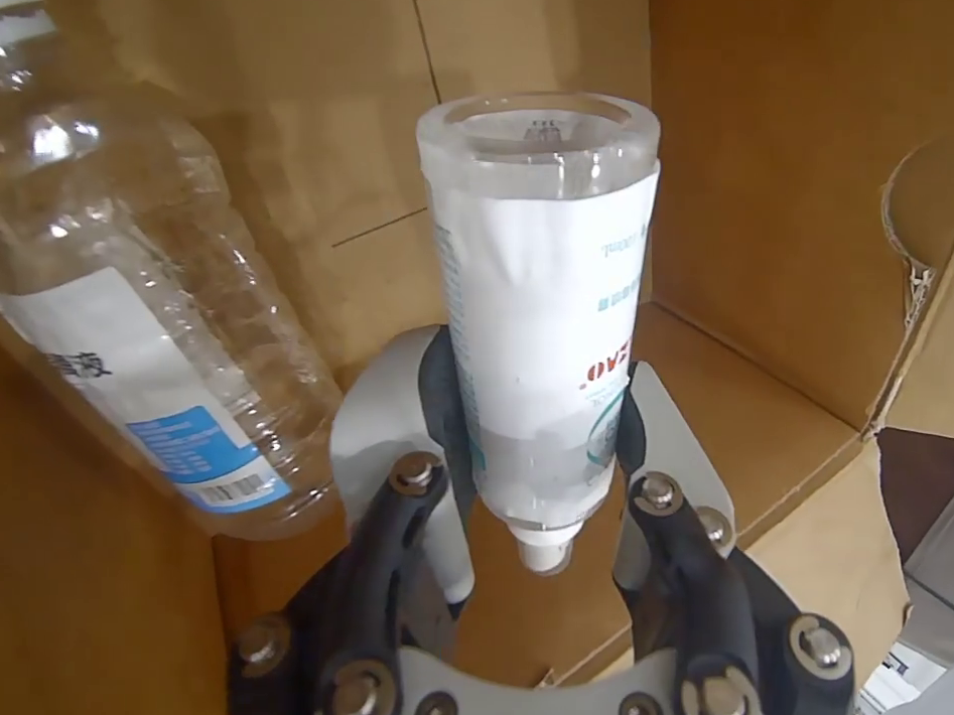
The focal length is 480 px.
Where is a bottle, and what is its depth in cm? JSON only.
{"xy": [97, 222], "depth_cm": 11.0}
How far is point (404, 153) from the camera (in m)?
0.197
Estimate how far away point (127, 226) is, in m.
0.114
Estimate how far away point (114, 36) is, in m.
0.129
